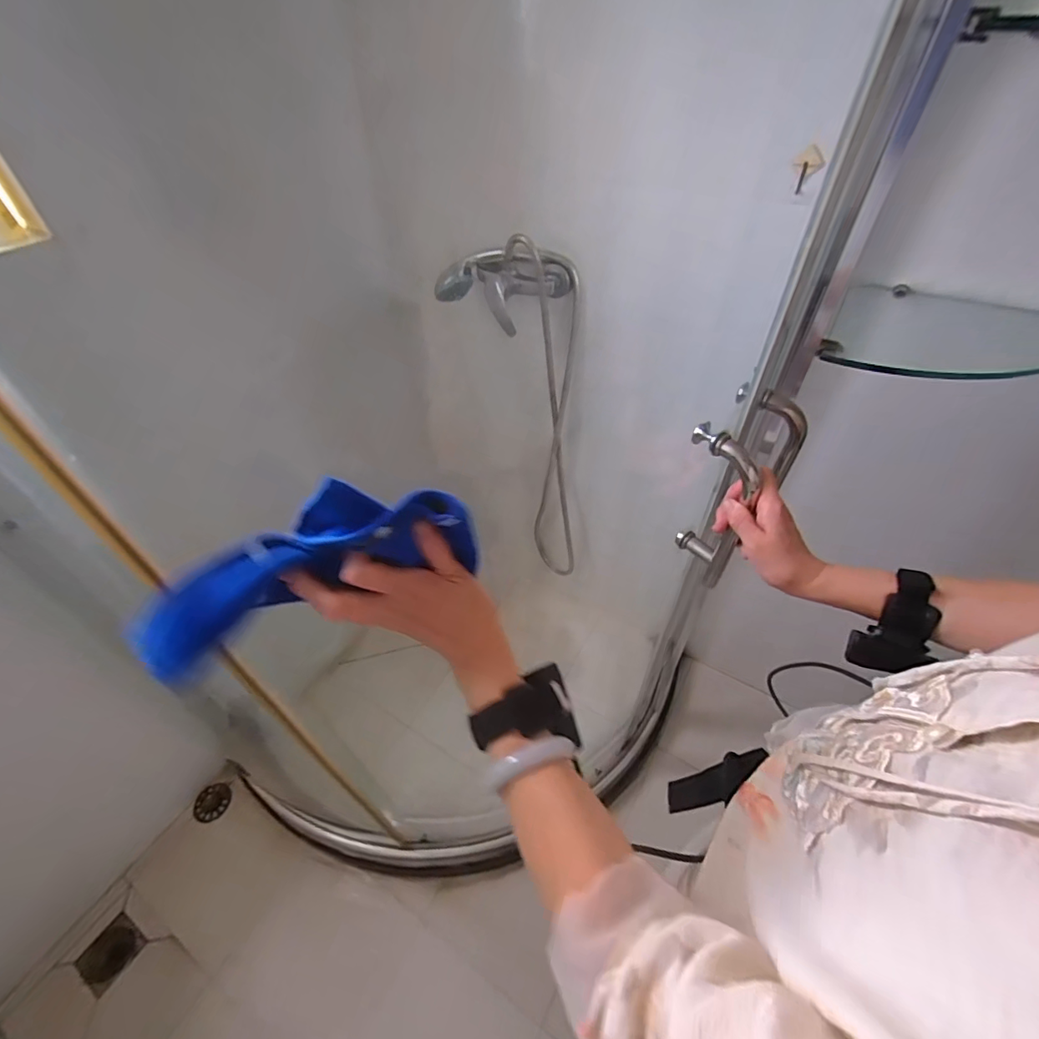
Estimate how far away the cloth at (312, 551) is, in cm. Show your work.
Endpoints: (130, 631), (465, 504)
Physical size ≈ 23.9 cm
Size in the image = √((465 - 130)² + (631 - 504)²) = 358 px
Focal length ≈ 490 px
Depth = focal length × physical size / size in the image = 490 × 23.9 / 358 = 32.7 cm
